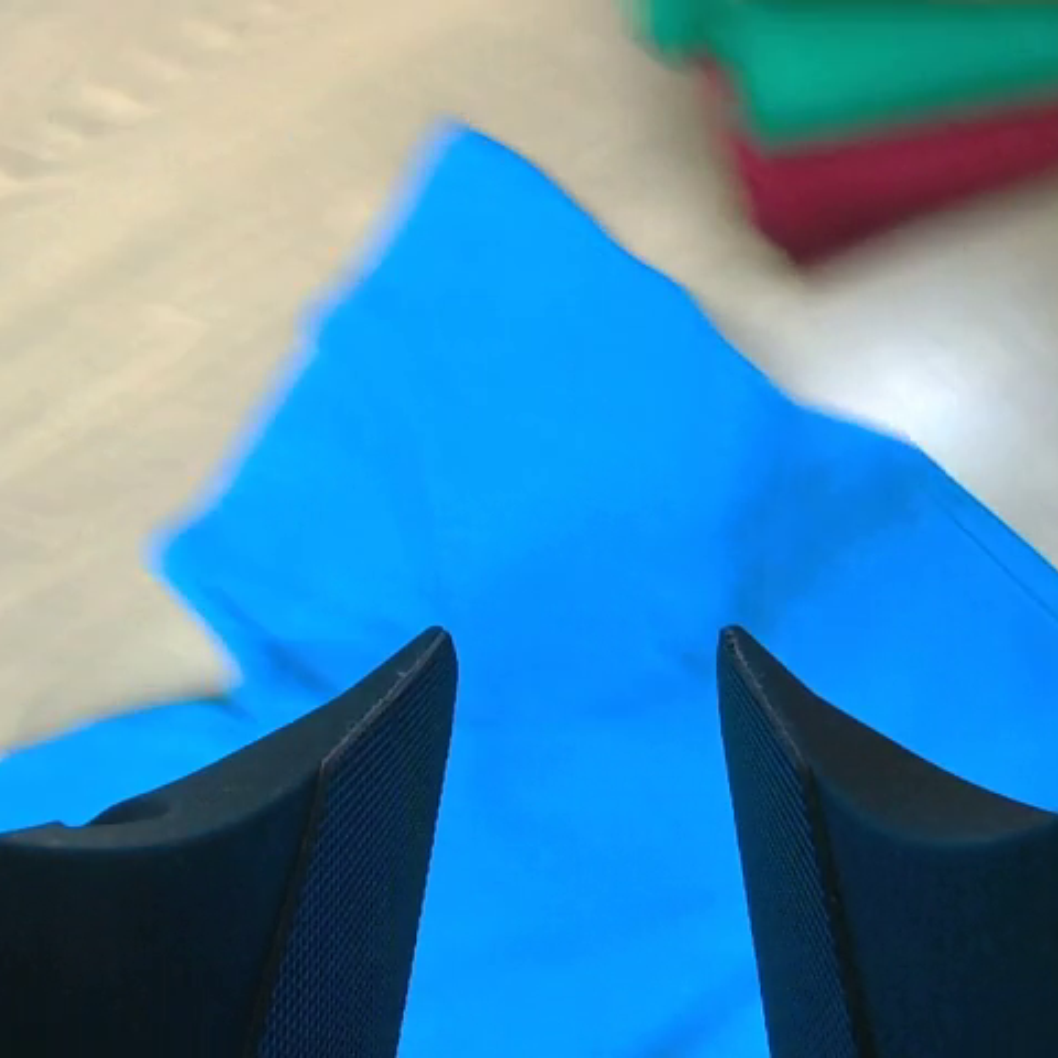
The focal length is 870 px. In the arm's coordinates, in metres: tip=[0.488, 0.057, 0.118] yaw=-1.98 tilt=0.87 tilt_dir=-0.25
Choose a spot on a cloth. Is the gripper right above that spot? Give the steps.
Cloth: at (514, 450)
Where the gripper would land: (661, 597)
Gap right in the picture ≈ -0.042 m
Gap up in the picture ≈ 0.043 m
Picture right, in the arm's axes = (cos(yaw), sin(yaw)) = (cos(-1.98), sin(-1.98)) = (-0.398, -0.917)
Picture up, in the arm's axes = (-sin(yaw), cos(yaw)) = (0.917, -0.398)
Move = gap right × picture right + gap up × picture up = -0.042 × (-0.398, -0.917) + 0.043 × (0.917, -0.398) = (0.056, 0.021) m
New position = tip + move = (0.488, 0.057) + (0.056, 0.021) = (0.544, 0.078) m
Length of the move = √(0.056² + 0.021²) = 0.060 m
Lined up (within 0.02 m)? 0.060 ≥ 0.02, so no
